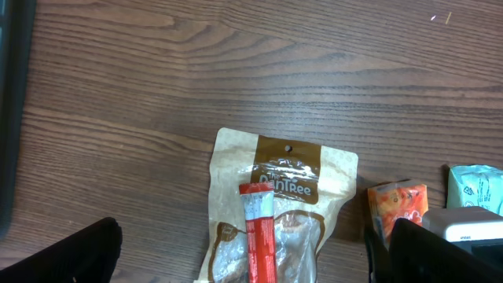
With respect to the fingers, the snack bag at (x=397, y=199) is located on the right.
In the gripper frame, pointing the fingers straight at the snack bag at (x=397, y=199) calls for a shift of 6 inches right and 4 inches down.
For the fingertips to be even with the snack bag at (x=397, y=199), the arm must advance 5 inches.
